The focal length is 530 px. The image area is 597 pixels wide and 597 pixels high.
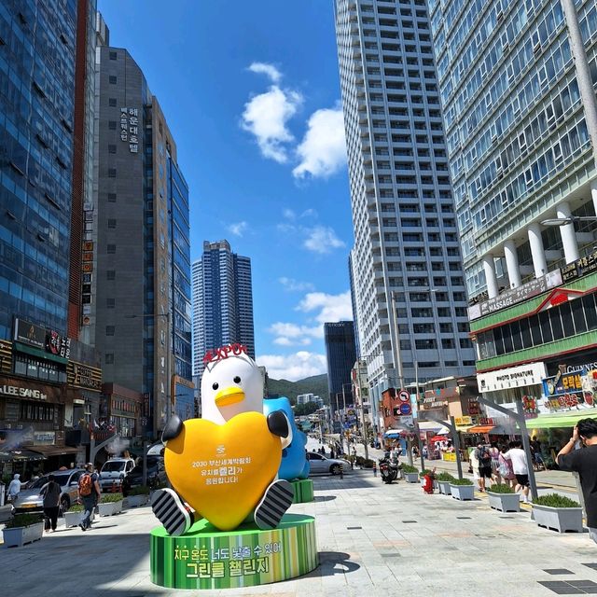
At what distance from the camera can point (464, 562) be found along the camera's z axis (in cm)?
896

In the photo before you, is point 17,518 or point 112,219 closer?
point 17,518

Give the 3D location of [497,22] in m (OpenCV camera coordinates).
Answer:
(14.14, -19.57, 37.56)

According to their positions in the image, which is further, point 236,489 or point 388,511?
point 388,511

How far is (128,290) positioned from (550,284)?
2231 inches

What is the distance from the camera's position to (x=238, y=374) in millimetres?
9961

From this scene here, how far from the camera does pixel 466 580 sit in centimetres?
780

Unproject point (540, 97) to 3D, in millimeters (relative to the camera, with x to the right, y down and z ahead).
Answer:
(14973, -12434, 32719)

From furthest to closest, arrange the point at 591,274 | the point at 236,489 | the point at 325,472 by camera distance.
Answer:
the point at 325,472
the point at 591,274
the point at 236,489

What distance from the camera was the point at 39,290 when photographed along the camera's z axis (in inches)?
1623

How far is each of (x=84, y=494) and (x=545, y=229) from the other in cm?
3264

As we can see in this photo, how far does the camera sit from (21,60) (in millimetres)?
40719

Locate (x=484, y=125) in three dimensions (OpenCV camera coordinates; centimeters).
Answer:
(1427, -1327, 4056)

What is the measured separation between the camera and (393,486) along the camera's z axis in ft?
80.5

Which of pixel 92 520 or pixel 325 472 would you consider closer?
pixel 92 520

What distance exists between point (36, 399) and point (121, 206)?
43.4m

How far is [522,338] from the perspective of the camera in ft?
115

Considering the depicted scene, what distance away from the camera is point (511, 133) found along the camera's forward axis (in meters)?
36.5

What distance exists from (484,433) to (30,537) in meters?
32.7

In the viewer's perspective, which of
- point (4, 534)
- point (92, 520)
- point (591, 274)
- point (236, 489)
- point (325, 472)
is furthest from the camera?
point (325, 472)

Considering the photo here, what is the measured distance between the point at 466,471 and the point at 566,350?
897 cm

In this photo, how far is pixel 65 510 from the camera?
21.5m

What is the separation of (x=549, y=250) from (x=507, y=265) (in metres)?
3.69
